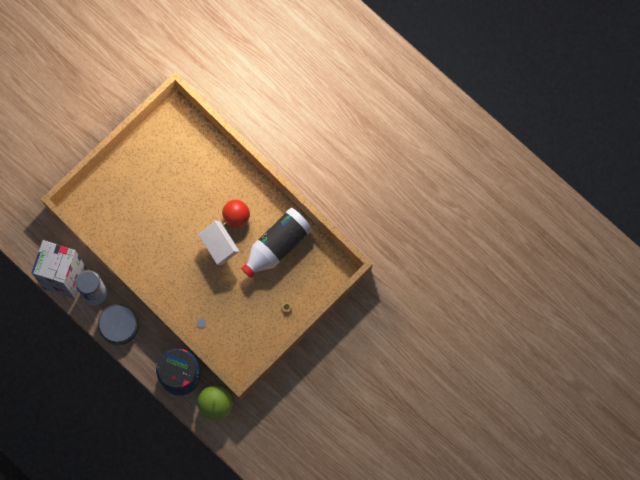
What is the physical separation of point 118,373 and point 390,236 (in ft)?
3.716

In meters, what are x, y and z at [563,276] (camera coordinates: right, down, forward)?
(0.527, 0.079, 3.822)

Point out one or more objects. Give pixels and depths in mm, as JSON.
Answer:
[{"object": "box", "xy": [218, 242], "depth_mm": 3752}]

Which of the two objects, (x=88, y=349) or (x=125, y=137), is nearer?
(x=125, y=137)

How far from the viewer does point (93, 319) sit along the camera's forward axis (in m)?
3.790

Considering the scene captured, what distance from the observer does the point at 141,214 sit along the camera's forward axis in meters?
3.835

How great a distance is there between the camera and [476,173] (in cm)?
386.6

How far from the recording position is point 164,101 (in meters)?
3.887

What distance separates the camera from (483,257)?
382.8 cm

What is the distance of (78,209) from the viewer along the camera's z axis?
3.835 m

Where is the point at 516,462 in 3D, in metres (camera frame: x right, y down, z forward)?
(0.416, 0.471, 3.740)

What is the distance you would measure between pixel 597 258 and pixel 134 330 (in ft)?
3.315

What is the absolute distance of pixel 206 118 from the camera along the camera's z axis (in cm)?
388.0

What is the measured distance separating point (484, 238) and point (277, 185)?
464 mm

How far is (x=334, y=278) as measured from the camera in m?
3.812

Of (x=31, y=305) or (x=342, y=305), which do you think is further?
(x=31, y=305)

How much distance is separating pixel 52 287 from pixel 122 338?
0.600 feet
